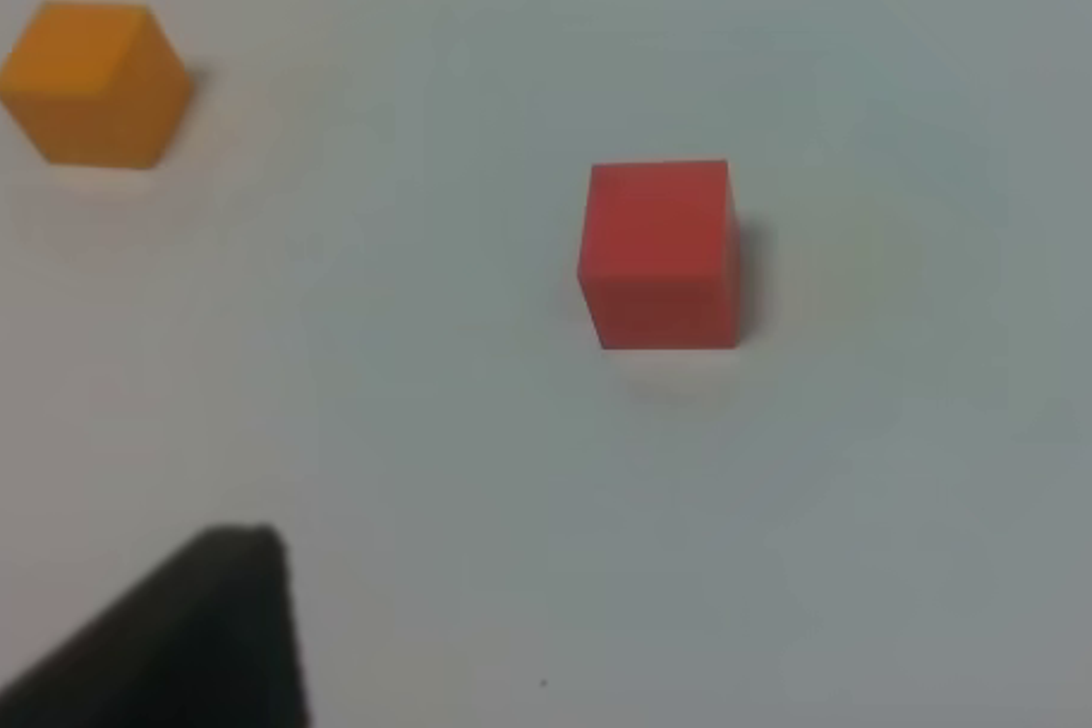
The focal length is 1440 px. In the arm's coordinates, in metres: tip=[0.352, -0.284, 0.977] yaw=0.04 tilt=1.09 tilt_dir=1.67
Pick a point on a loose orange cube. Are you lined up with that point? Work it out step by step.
Loose orange cube: at (92, 82)
Where the gripper would land if it went straight down: below the image
Gap right in the image ≈ -0.220 m
Gap up in the image ≈ 0.279 m
Image right, in the arm's axes = (cos(yaw), sin(yaw)) = (cos(0.04), sin(0.04)) = (0.999, 0.040)
Image up, in the arm's axes = (-sin(yaw), cos(yaw)) = (-0.040, 0.999)
Move = gap right * image right + gap up * image up = -0.220 * (0.999, 0.040) + 0.279 * (-0.040, 0.999) = (-0.231, 0.270) m
New position = tip + move = (0.352, -0.284) + (-0.231, 0.270) = (0.121, -0.014) m
Length of the move = sqrt((-0.231)^2 + 0.270^2) = 0.355 m
Lined up (within 0.02 m)? 0.355 >= 0.02, so no
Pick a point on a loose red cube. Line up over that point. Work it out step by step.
Loose red cube: at (659, 255)
Where the gripper would land if it went straight down: below the image
Gap right in the image ≈ -0.035 m
Gap up in the image ≈ 0.192 m
Image right, in the arm's axes = (cos(yaw), sin(yaw)) = (cos(0.04), sin(0.04)) = (0.999, 0.040)
Image up, in the arm's axes = (-sin(yaw), cos(yaw)) = (-0.040, 0.999)
Move = gap right * image right + gap up * image up = -0.035 * (0.999, 0.040) + 0.192 * (-0.040, 0.999) = (-0.043, 0.190) m
New position = tip + move = (0.352, -0.284) + (-0.043, 0.190) = (0.309, -0.094) m
Length of the move = sqrt((-0.043)^2 + 0.190^2) = 0.195 m
Lined up already (within 0.02 m)? 0.195 >= 0.02, so no
